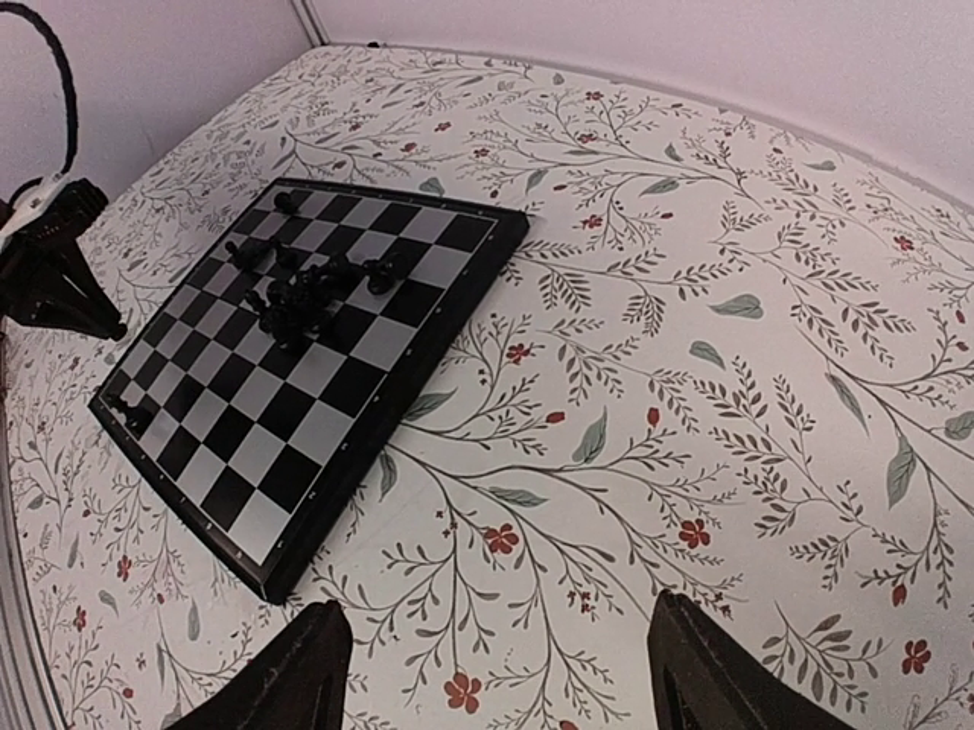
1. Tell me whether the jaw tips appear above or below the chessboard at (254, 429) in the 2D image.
Below
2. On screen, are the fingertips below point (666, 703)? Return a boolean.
False
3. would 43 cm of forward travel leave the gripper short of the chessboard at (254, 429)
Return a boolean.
False
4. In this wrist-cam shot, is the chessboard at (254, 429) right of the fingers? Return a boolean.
False
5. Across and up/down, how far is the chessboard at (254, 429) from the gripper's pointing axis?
Left: 14.2 cm / down: 7.3 cm
